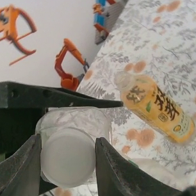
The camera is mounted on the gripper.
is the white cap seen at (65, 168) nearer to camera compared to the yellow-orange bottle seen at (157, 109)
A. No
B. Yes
B
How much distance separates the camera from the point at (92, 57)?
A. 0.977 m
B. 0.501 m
A
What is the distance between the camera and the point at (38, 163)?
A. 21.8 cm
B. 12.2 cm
B
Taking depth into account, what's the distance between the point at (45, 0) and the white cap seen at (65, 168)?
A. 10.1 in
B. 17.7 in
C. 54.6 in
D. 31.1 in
D
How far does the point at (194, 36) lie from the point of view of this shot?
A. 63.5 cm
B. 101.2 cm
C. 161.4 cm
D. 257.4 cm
A
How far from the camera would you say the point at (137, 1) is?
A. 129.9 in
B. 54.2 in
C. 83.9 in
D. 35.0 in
D
